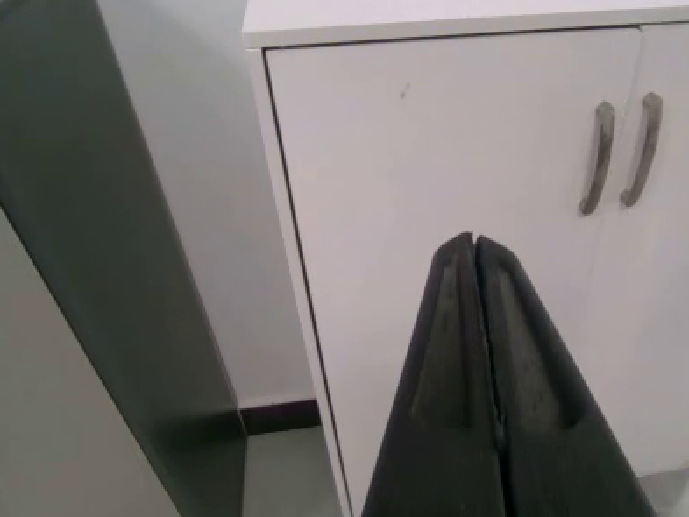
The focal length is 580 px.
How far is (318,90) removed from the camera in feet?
1.309

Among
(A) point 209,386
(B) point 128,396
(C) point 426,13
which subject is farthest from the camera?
(A) point 209,386

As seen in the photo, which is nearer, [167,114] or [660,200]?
[660,200]

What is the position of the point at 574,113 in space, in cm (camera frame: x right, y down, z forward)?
(17.3, -11.0, 41.5)

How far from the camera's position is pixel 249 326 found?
0.906m

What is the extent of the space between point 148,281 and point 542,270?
17.19 inches

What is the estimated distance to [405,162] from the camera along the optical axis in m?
0.434

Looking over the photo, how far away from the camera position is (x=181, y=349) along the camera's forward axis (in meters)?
0.761

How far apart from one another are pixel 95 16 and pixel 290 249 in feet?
1.103

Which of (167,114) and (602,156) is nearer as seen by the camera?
(602,156)

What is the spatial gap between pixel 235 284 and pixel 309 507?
0.389m

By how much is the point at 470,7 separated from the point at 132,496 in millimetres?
616

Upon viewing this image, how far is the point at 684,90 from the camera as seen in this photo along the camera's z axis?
0.408m

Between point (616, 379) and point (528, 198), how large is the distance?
0.301 metres

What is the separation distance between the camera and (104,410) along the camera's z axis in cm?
58.0

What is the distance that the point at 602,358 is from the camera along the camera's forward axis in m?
0.595

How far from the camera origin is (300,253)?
0.481 meters

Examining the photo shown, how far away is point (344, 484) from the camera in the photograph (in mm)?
709

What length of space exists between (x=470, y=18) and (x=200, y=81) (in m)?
0.387

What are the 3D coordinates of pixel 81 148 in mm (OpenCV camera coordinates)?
(-232, -98, 553)

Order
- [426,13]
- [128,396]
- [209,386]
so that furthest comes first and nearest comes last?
[209,386] → [128,396] → [426,13]

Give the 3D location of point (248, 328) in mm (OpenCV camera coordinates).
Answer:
(-145, 109, 909)

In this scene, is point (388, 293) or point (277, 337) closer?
point (388, 293)
